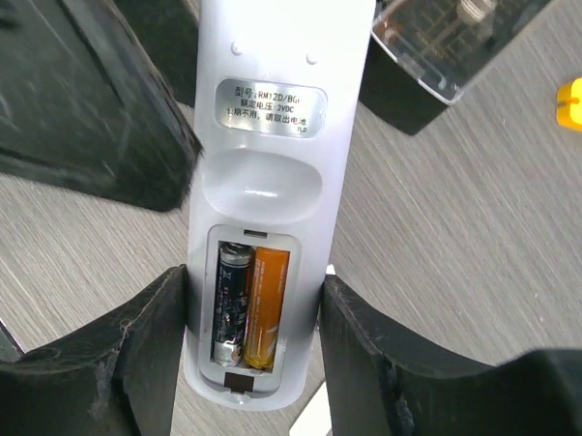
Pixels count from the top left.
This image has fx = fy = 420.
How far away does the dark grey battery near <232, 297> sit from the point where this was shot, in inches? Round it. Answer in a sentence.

In this image, the depth of the dark grey battery near <232, 297> is roughly 5in.

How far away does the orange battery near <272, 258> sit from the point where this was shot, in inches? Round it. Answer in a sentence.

In this image, the depth of the orange battery near <272, 258> is roughly 5in.

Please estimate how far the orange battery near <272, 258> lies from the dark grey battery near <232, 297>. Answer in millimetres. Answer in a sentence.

The segment joining the orange battery near <272, 258> and the dark grey battery near <232, 297> has a length of 19mm.

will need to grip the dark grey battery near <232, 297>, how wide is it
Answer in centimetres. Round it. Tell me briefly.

The dark grey battery near <232, 297> is roughly 1cm across.

